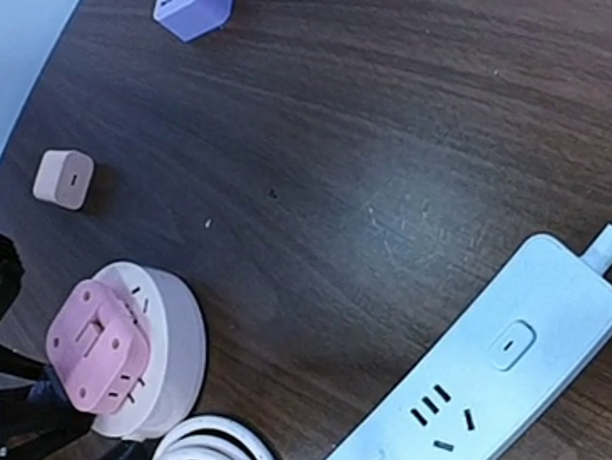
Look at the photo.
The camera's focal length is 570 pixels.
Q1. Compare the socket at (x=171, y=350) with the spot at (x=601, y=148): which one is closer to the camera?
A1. spot at (x=601, y=148)

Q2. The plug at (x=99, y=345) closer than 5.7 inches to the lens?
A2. no

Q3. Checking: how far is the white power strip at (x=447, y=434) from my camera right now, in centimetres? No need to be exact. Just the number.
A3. 19

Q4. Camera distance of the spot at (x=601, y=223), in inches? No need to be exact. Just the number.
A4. 8

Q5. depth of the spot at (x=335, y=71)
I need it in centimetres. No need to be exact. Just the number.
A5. 30

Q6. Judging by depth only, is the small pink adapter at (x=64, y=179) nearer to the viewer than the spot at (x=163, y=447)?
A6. no

